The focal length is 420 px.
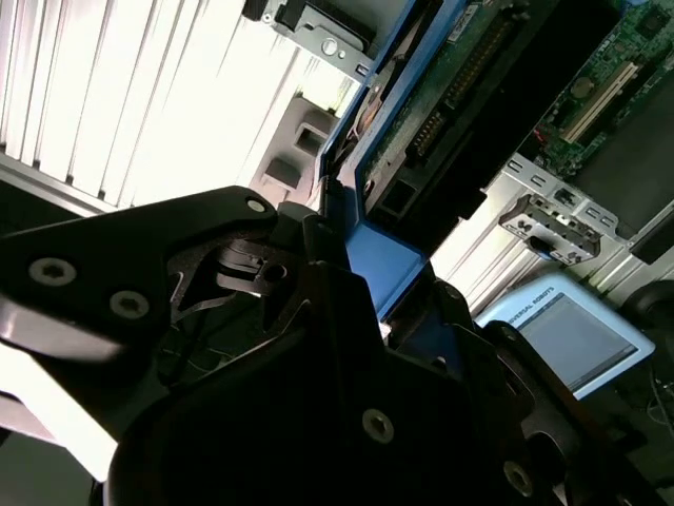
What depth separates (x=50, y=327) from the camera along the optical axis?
0.062 metres

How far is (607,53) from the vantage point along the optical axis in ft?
1.298

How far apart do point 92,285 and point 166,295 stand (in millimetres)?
12

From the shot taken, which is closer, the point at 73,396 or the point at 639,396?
the point at 73,396

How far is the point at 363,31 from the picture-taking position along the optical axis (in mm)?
262

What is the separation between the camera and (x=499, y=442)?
0.077m

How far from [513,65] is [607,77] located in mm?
388

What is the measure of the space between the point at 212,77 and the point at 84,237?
0.414 metres

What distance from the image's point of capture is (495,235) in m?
0.525

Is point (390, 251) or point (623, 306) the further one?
point (623, 306)

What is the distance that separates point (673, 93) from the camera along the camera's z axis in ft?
1.267

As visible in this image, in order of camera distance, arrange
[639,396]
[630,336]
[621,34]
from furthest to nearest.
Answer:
1. [639,396]
2. [630,336]
3. [621,34]

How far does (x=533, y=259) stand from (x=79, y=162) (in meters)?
0.578

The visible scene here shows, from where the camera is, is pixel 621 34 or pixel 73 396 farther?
pixel 621 34

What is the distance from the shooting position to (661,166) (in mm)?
345

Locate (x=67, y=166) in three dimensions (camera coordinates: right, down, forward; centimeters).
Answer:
(-32.1, -10.2, 49.5)

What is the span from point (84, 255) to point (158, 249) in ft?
0.042

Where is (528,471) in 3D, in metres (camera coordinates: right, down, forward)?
(0.035, 0.040, 0.074)

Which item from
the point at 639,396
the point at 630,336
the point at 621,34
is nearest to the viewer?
the point at 621,34

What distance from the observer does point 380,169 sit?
14.5 cm

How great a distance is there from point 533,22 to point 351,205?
0.073m

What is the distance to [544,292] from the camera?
1.714 ft

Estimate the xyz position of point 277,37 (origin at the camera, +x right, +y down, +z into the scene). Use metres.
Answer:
(-0.059, -0.215, 0.418)
